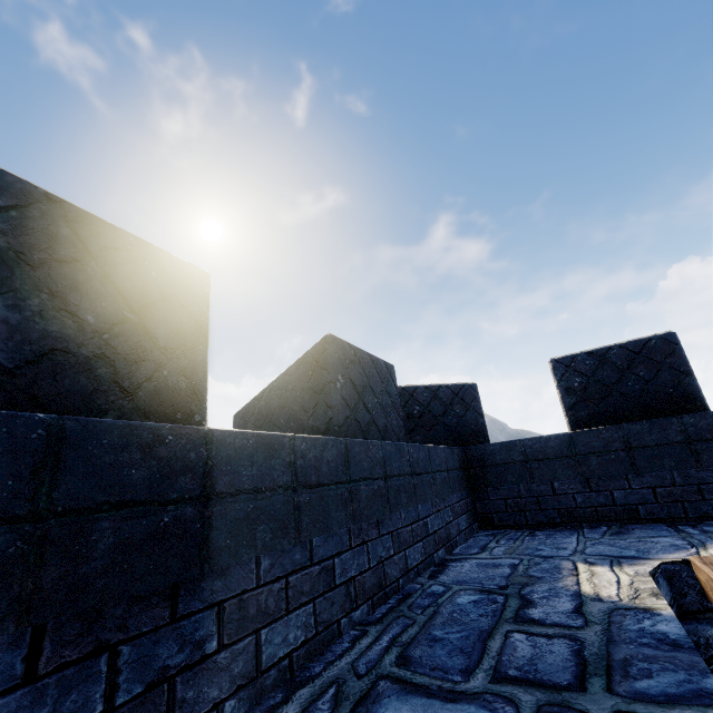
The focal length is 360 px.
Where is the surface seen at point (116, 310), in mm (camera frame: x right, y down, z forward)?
(-1046, -201, 1553)

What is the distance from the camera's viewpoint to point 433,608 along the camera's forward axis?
2076mm

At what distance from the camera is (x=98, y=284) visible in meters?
1.52

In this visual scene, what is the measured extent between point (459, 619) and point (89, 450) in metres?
1.92

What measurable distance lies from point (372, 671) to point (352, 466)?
3.43 feet

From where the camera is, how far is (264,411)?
10.7ft

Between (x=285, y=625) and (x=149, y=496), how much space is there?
878 millimetres

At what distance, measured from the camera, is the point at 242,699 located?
1.31 meters

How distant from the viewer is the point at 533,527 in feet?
13.8

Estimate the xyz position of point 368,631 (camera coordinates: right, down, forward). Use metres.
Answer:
(0.06, 1.45, 1.88)

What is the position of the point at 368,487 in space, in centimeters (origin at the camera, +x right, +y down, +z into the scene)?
(8, 90, 244)

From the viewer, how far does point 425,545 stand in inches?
118

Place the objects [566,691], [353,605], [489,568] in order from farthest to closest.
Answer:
[489,568]
[353,605]
[566,691]

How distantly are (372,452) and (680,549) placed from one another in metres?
2.42

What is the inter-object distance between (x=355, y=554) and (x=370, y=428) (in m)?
1.27

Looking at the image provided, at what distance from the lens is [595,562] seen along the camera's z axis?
2609mm

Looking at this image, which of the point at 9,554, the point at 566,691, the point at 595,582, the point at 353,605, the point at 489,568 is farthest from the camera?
the point at 489,568

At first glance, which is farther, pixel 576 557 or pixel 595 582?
pixel 576 557

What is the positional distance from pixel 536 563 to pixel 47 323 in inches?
133

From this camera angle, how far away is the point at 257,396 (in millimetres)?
3363

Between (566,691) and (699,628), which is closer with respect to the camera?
(566,691)

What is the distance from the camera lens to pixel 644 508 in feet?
12.3

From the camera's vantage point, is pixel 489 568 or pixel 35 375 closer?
pixel 35 375
